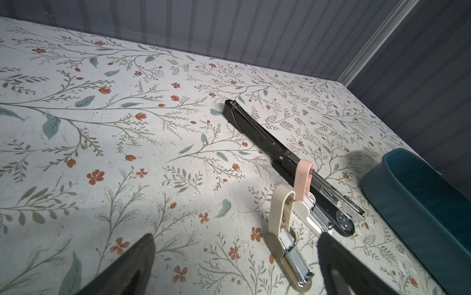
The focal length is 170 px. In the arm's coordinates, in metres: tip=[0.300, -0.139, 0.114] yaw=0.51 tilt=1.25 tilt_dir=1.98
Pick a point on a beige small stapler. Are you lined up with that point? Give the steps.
Beige small stapler: at (280, 212)
Where the gripper would land, going straight down: (203, 275)
Error right in the picture ~ 0.065 m
Error up in the picture ~ 0.045 m
Picture right, in the arm's axes = (cos(yaw), sin(yaw)) = (cos(0.51), sin(0.51)) = (0.873, 0.488)
Picture up, in the arm's axes = (-sin(yaw), cos(yaw)) = (-0.488, 0.873)
Move = error right * picture right + error up * picture up = 0.065 * (0.873, 0.488) + 0.045 * (-0.488, 0.873) = (0.035, 0.071) m
Target = tip + move = (0.300, -0.139) + (0.035, 0.071) = (0.335, -0.068) m
Length of the move = sqrt(0.035**2 + 0.071**2) = 0.079 m
Lined up (within 0.02 m)? 0.079 >= 0.02, so no
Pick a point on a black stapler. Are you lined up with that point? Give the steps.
Black stapler: at (278, 150)
Where the gripper would land, going straight down: (203, 275)
Error right in the picture ~ 0.101 m
Error up in the picture ~ 0.159 m
Picture right, in the arm's axes = (cos(yaw), sin(yaw)) = (cos(0.51), sin(0.51)) = (0.873, 0.488)
Picture up, in the arm's axes = (-sin(yaw), cos(yaw)) = (-0.488, 0.873)
Move = error right * picture right + error up * picture up = 0.101 * (0.873, 0.488) + 0.159 * (-0.488, 0.873) = (0.011, 0.188) m
Target = tip + move = (0.300, -0.139) + (0.011, 0.188) = (0.311, 0.049) m
Length of the move = sqrt(0.011**2 + 0.188**2) = 0.188 m
Lined up (within 0.02 m)? 0.188 >= 0.02, so no
